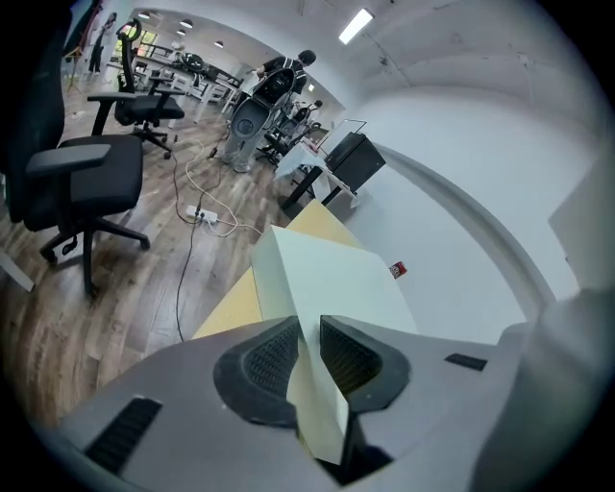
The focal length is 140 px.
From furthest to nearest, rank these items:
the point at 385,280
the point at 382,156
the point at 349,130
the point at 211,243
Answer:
the point at 349,130
the point at 382,156
the point at 211,243
the point at 385,280

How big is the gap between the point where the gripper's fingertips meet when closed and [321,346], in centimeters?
3.2

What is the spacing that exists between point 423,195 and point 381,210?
1.478 ft

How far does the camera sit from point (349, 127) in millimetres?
2313

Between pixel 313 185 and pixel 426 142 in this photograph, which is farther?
pixel 313 185

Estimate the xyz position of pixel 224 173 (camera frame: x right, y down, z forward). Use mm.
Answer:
(-945, -805, 1401)

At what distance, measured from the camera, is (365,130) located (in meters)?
2.126

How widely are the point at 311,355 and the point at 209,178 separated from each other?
1.660 m

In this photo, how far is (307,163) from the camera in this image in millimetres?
1280

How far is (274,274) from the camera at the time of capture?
0.438ft

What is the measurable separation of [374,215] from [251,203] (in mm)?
1344

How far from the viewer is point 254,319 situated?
0.438ft

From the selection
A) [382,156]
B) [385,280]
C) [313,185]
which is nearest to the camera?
[385,280]

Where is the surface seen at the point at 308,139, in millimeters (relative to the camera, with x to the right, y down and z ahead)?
(10, -2696, 3239)

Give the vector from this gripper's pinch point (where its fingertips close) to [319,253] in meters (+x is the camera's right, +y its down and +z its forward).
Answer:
(0.005, -0.043, 0.066)

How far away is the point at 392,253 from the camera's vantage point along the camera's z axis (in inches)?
47.13

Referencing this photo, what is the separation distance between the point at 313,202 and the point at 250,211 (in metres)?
1.066

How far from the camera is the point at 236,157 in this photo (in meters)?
1.492

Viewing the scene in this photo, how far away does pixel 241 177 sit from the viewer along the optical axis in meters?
1.599

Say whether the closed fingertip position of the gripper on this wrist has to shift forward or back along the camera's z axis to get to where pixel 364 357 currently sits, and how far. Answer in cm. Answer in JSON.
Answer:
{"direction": "back", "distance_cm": 4.6}

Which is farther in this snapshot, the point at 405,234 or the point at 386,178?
the point at 386,178

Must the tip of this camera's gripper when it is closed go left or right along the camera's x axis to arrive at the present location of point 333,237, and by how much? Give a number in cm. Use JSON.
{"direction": "right", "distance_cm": 6.8}

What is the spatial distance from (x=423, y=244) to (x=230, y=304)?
1.343 meters

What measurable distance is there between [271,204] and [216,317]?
173.5 centimetres

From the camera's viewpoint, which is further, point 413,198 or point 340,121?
point 340,121

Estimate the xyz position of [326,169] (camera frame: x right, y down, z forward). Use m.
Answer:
(0.168, -0.718, 1.283)

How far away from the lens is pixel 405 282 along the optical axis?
1.015m
